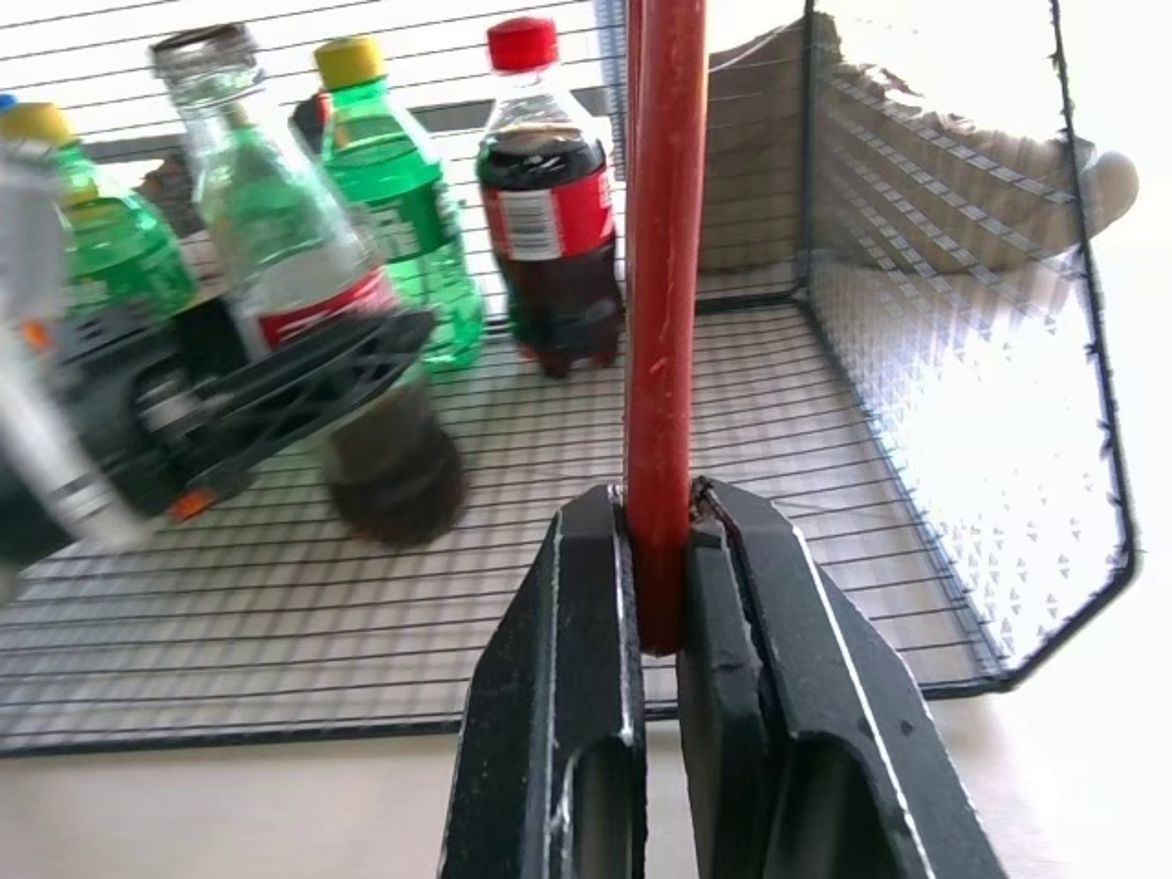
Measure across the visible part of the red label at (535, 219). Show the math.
Real span ~ 5.5 cm
Opposite edges: (489, 228), (610, 207)
Span in the image = sqrt((610 - 489)**2 + (228 - 207)**2) = 123 px
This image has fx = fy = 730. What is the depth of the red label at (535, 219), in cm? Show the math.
Distance from the camera = focal length * real span / span in the image = 730 * 5.5 / 123 = 32.6 cm
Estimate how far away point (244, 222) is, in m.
0.240
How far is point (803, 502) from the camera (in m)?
0.276
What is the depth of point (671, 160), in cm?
7.4
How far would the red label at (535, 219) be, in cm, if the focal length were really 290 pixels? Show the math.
Distance from the camera = focal length * real span / span in the image = 290 * 5.5 / 123 = 13.0 cm
